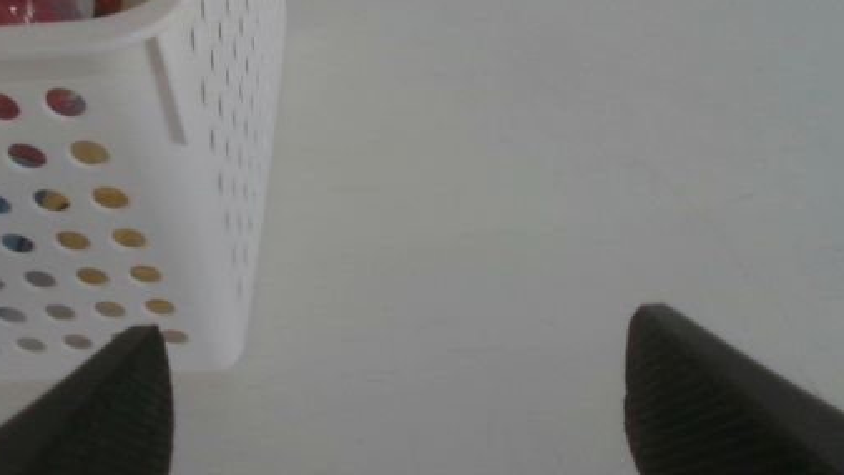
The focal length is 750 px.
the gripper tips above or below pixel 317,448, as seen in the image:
above
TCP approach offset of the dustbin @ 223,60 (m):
0.129
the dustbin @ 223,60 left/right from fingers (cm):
left by 5.2
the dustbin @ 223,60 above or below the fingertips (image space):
above
